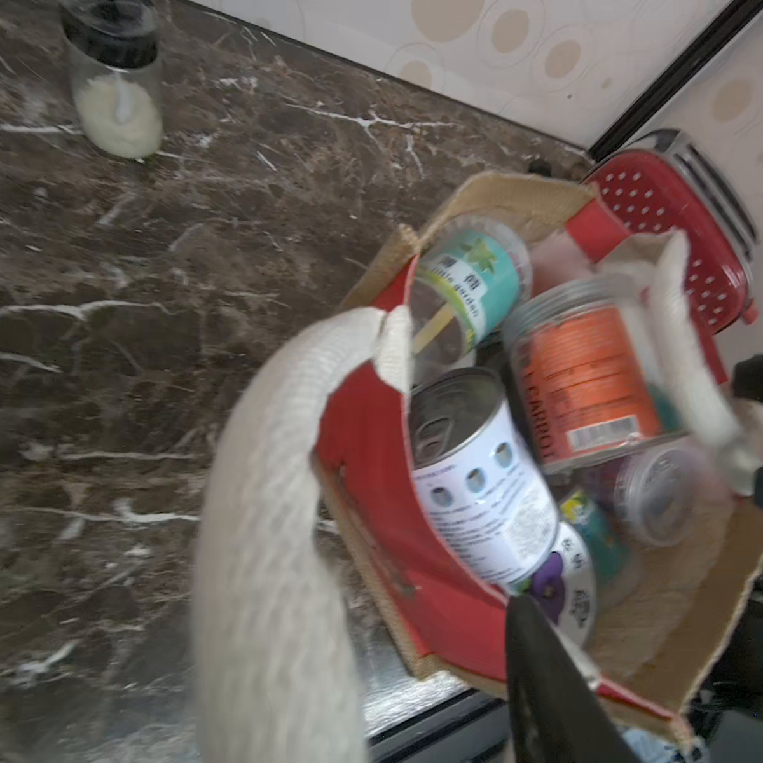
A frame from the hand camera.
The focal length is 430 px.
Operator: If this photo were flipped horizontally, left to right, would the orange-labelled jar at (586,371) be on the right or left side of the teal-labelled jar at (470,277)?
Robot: Left.
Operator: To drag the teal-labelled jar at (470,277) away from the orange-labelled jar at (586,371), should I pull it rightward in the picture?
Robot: No.
